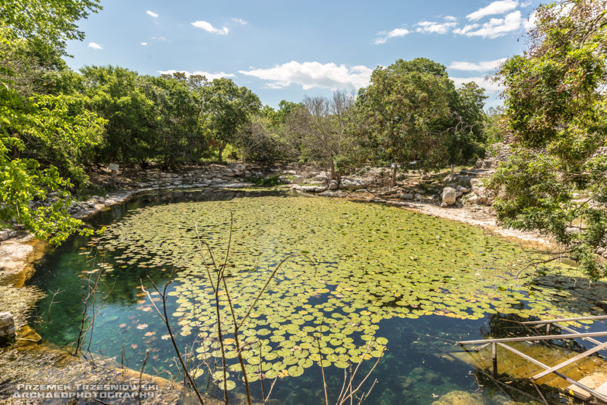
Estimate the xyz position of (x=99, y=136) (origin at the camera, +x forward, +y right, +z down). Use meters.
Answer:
(16.95, -12.13, -3.94)

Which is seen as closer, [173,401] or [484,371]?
[173,401]

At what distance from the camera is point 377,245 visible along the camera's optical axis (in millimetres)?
8570

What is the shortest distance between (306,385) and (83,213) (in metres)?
13.7

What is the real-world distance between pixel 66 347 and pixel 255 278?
3.21m

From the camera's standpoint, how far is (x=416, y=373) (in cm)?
372

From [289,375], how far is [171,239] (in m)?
6.85

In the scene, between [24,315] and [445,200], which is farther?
[445,200]

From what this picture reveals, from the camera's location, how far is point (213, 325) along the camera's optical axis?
445 cm

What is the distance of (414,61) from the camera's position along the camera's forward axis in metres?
24.2

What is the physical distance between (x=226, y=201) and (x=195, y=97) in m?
17.3

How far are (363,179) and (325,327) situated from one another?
59.9 ft

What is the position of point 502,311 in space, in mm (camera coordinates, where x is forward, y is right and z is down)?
(4996, 3492, 1899)

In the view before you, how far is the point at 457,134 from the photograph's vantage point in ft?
63.0

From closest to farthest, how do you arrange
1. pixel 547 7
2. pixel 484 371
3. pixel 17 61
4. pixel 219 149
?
pixel 484 371, pixel 547 7, pixel 17 61, pixel 219 149

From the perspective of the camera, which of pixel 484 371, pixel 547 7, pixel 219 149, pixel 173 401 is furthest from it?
pixel 219 149

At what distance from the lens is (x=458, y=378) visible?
3600 millimetres

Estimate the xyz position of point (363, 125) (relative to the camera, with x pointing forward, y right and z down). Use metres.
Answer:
(18.67, 3.94, -5.04)

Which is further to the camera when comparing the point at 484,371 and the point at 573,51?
the point at 573,51

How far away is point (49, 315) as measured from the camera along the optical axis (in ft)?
15.7

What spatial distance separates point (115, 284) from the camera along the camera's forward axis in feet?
19.7

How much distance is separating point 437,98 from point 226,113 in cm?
2013

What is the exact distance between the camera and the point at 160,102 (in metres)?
26.6
